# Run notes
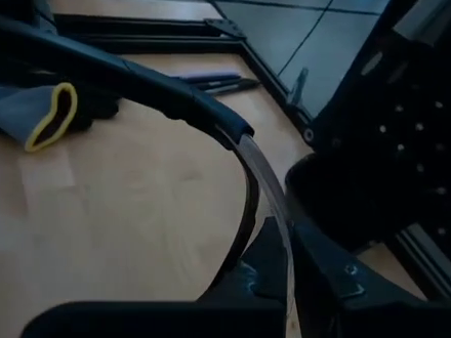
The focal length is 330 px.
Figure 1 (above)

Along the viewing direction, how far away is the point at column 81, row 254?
approx. 0.296m
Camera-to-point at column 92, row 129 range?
approx. 0.393m
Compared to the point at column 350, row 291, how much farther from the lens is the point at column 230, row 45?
approx. 0.512m
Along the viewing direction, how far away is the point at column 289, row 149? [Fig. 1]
approx. 0.450m
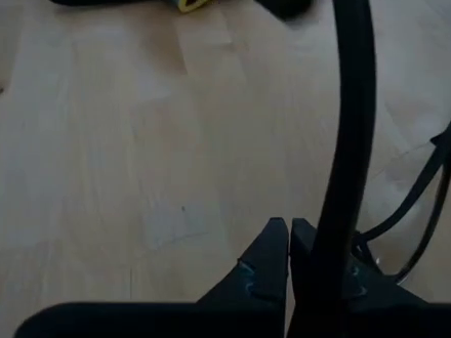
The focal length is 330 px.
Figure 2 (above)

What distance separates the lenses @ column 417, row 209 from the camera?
approx. 0.180m
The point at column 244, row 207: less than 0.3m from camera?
yep
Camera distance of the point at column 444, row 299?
approx. 0.151m
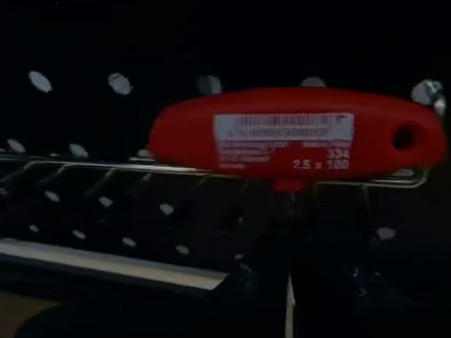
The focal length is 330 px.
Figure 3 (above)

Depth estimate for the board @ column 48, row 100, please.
approx. 0.127m
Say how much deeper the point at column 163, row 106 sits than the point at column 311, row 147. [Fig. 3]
approx. 0.033m
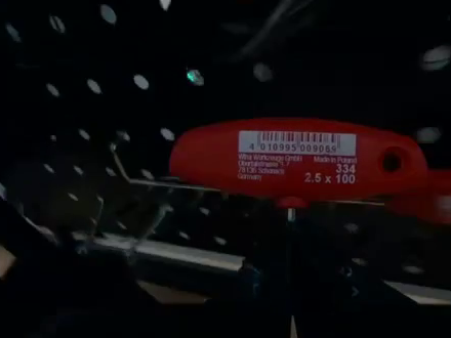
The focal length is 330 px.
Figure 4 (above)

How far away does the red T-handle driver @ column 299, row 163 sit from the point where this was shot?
approx. 0.095m
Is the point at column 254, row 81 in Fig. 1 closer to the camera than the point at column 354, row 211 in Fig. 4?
nope
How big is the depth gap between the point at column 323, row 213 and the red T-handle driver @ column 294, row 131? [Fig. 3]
approx. 0.044m
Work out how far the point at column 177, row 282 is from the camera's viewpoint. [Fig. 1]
approx. 0.297m
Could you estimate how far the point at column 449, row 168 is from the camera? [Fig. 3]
approx. 0.096m
